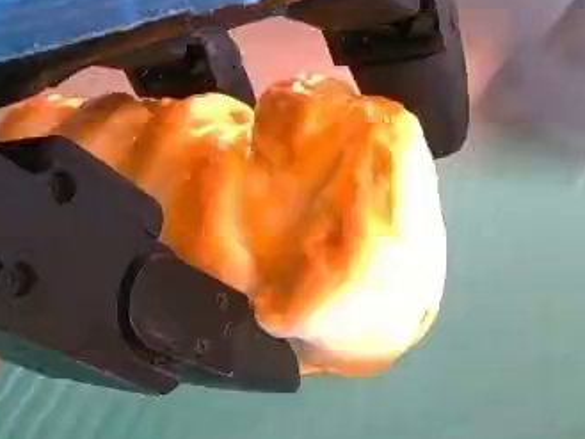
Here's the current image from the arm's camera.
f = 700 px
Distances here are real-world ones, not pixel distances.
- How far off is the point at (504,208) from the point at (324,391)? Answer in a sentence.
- Between the point at (324,391) and the point at (504,208), the distance is 15.7 cm.
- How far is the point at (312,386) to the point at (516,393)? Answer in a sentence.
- The distance of the point at (312,386) from the point at (516,393) is about 8.0 cm.
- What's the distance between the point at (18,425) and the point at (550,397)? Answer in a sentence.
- From the point at (18,425) to the point at (550,397) it is 20.2 cm.
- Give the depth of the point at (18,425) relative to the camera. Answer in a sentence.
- The photo places the point at (18,425) at a depth of 26.5 cm.
